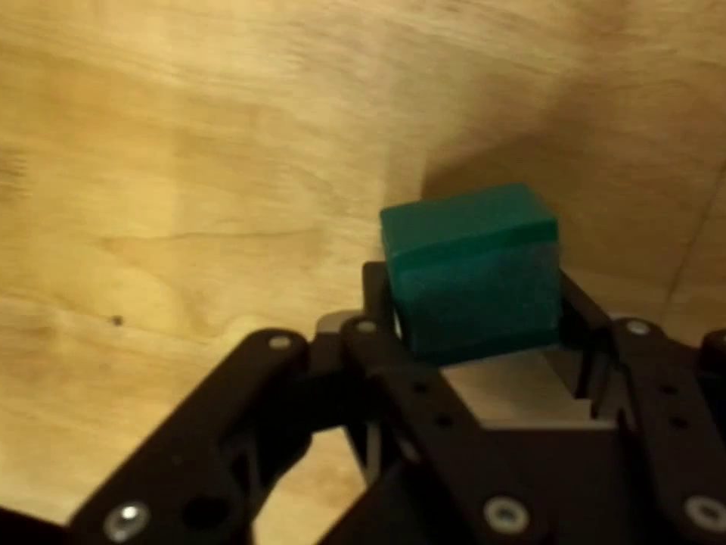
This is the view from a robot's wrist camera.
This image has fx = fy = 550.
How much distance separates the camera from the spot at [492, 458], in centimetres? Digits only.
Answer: 7.6
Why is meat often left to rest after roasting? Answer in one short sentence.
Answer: Resting helps the meat keep more of its juices when it is sliced.
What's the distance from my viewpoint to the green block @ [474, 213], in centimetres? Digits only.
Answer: 14.7
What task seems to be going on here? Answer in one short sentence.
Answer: The gripper seems to be picking up or placing a block.
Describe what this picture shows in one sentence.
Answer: A black robotic gripper has a green block between its fingers above a light wooden surface.
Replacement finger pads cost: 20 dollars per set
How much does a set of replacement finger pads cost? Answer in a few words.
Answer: 20 dollars per set
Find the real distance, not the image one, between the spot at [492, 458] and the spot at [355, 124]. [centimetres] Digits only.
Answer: 15.1
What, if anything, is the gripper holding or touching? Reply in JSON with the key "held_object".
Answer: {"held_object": "green block"}
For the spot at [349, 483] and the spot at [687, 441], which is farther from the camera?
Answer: spot at [349, 483]
